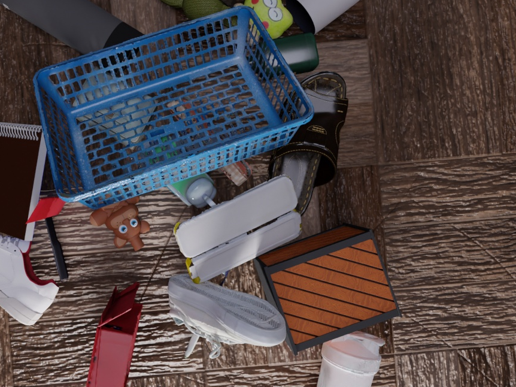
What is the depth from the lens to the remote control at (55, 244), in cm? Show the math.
Edges: (49, 216), (64, 280)
Real size parallel to the image plane ~ 11.1 cm
Size in the image = sqrt((64 - 49)**2 + (280 - 216)**2) = 66 px
Focal length ~ 550 px
Depth = focal length * real size / size in the image = 550 * 11.1 / 66 = 92.5 cm
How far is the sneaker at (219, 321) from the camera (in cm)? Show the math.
Edges: (171, 316), (282, 316)
Real size parallel to the image plane ~ 17.5 cm
Size in the image = 282 - 171 = 111 px
Depth = focal length * real size / size in the image = 550 * 17.5 / 111 = 86.7 cm
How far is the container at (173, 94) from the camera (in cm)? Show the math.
Edges: (48, 158), (297, 78)
Real size parallel to the image plane ~ 39.1 cm
Size in the image = sqrt((297 - 48)**2 + (158 - 78)**2) = 262 px
Depth = focal length * real size / size in the image = 550 * 39.1 / 262 = 82.1 cm
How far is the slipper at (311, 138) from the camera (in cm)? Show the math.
Edges: (345, 84), (295, 209)
Real size parallel to the image plane ~ 22.7 cm
Size in the image = sqrt((345 - 295)**2 + (209 - 84)**2) = 135 px
Depth = focal length * real size / size in the image = 550 * 22.7 / 135 = 92.5 cm
